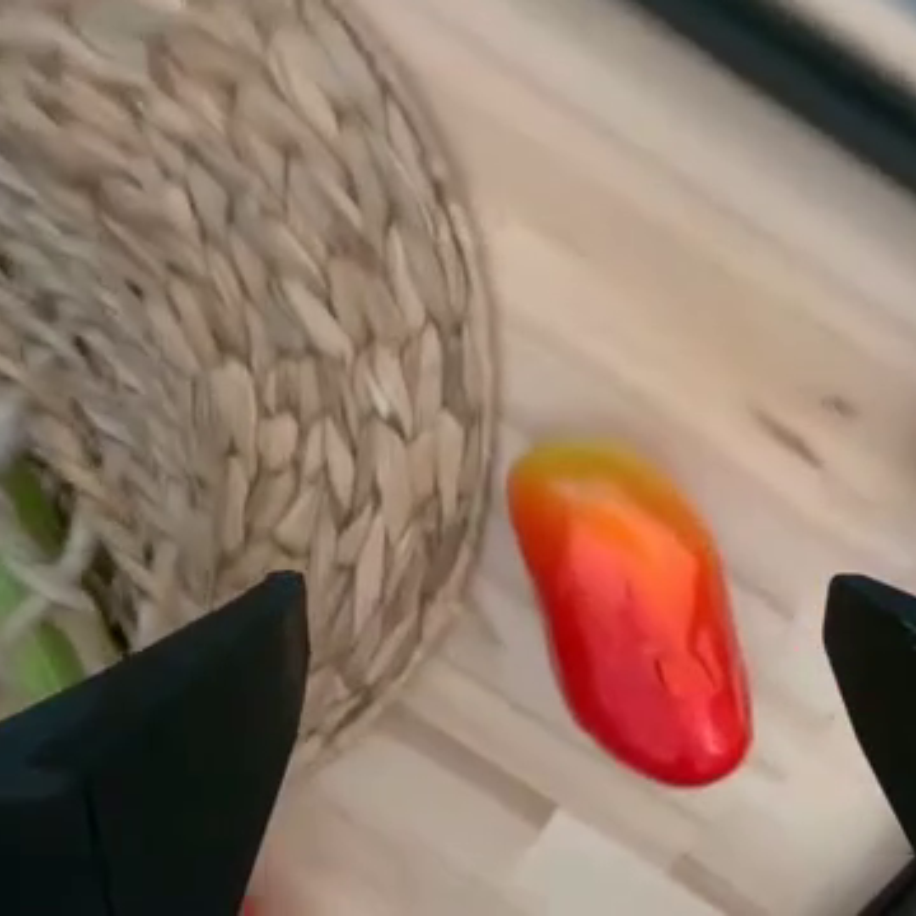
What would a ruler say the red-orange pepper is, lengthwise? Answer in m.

About 0.109 m.

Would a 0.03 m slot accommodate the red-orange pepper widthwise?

No

